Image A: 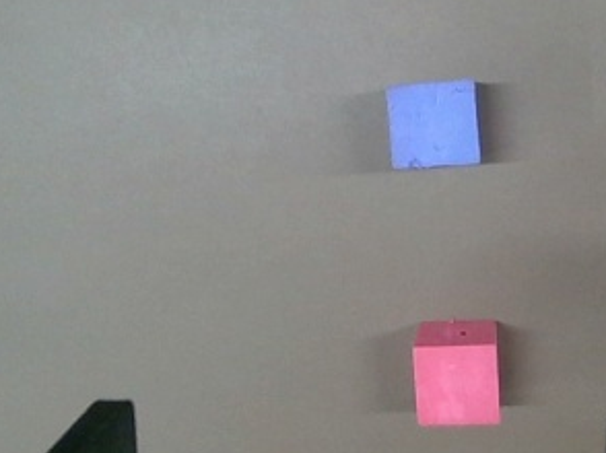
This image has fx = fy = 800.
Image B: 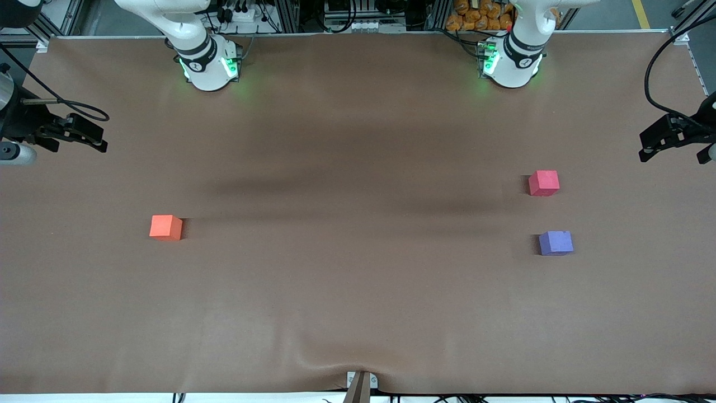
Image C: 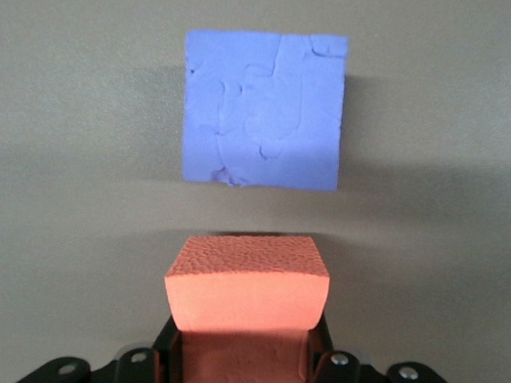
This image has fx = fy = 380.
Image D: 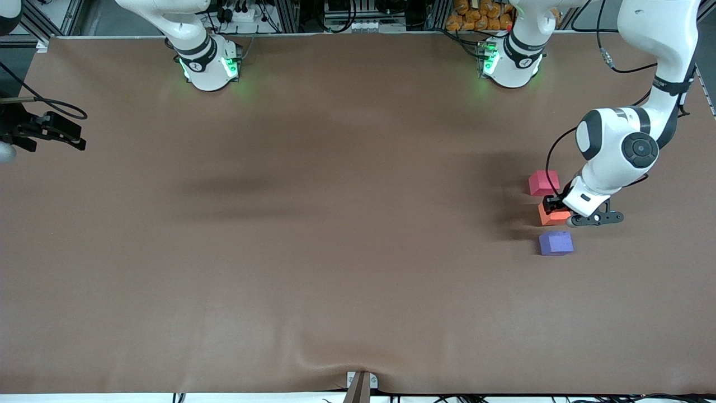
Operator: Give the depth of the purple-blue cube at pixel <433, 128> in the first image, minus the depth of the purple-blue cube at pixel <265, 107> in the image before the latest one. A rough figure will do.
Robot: 414mm
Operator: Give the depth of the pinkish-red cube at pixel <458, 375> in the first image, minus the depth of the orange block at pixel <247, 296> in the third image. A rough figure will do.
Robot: 435mm
